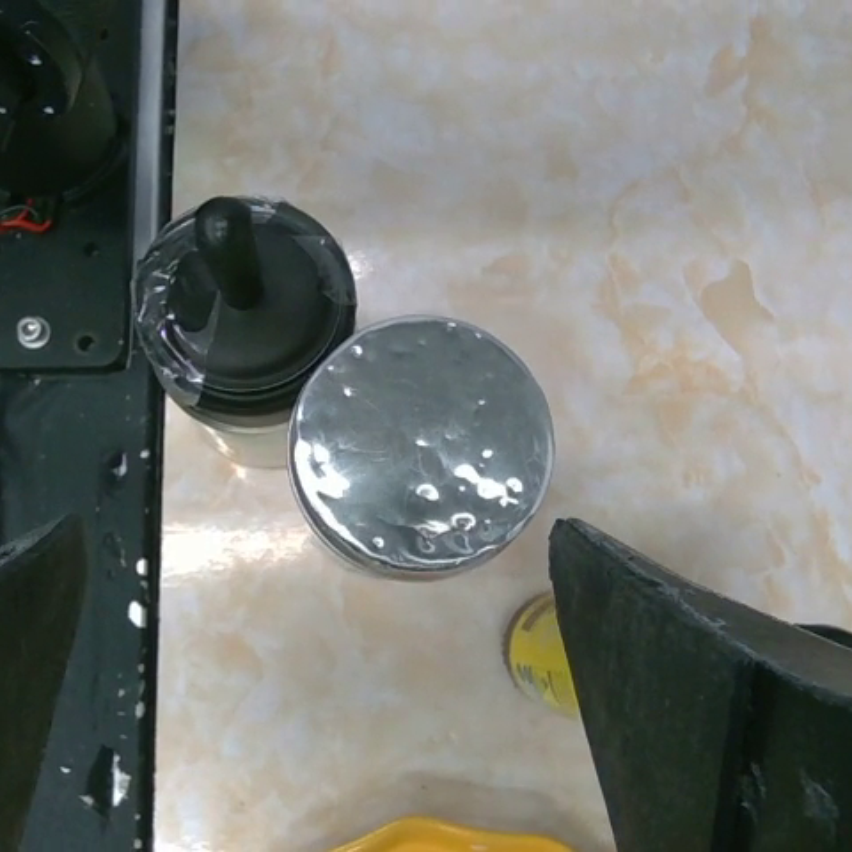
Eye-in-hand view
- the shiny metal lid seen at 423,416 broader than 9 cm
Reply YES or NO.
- NO
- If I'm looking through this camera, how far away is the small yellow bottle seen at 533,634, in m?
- approximately 0.269 m
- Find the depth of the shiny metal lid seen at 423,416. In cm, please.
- approximately 16.7 cm
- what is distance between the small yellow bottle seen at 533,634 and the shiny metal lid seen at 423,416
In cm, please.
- approximately 13.6 cm
